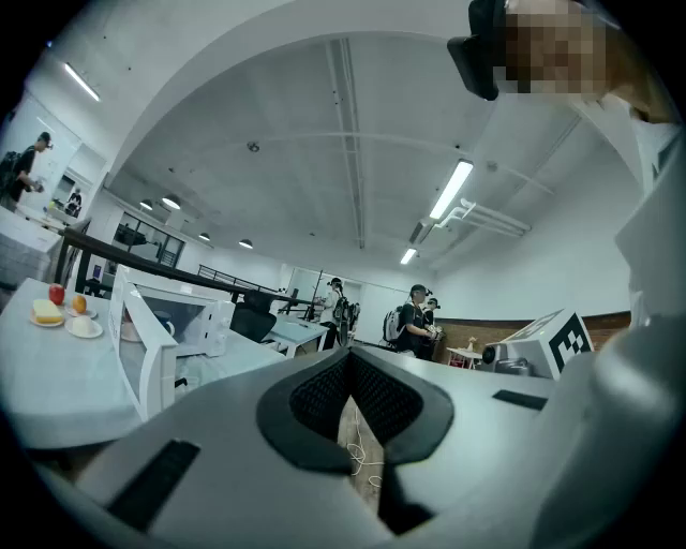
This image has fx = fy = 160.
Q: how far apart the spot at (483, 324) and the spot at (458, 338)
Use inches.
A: approximately 35.3 inches
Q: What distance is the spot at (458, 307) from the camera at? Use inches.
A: approximately 148.2 inches
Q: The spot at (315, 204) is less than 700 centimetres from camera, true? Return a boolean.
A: true
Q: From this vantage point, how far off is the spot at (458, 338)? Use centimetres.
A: approximately 340.3 centimetres
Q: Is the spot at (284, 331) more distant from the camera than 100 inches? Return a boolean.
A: false
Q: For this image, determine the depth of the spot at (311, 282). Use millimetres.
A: approximately 5695 millimetres
